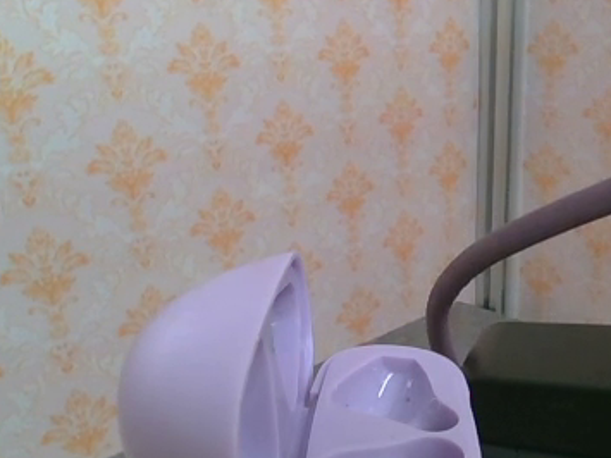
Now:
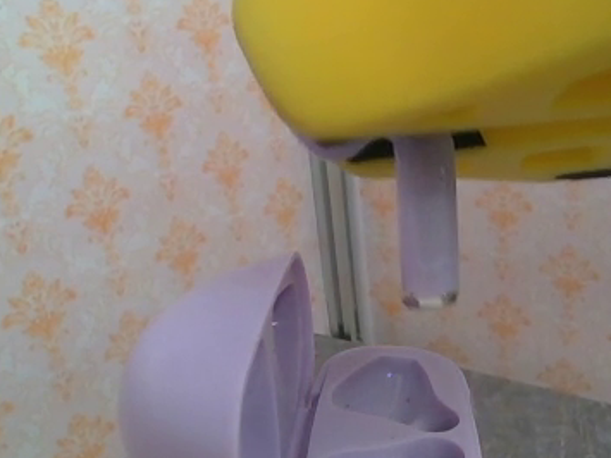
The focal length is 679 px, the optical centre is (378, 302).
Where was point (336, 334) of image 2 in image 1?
[482, 306]
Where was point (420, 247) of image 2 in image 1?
moved
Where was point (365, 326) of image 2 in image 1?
[511, 302]
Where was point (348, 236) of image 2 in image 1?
[506, 209]
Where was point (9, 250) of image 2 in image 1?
[206, 167]
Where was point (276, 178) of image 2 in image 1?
[444, 142]
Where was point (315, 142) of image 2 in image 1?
moved
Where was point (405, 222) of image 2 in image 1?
moved
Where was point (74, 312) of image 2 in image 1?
[251, 236]
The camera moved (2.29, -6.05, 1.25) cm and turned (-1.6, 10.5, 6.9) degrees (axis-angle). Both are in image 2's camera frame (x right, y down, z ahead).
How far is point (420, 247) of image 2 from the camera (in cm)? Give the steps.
In image 1: it moved, so can't triangulate
Depth by eye ≈ 6.9 cm
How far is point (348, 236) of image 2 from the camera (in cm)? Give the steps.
In image 1: (506, 209)
Lens distortion: small
With the camera's turn undone = (506, 209) rotated by (1.6, -10.5, -6.9) degrees = (368, 184)
Shift in y = 184 − 236 = -52 px
Pixels from centre = 184 − 302 = -118 px
Depth = (focal length × move down − pixels from centre × move ahead) / shift = (679 × (-6.05) − (-118) × 1.25) / (-52) = (-4107.95 − (-147.5)) / (-52) = -3960.45 / (-52) = 76.2 cm
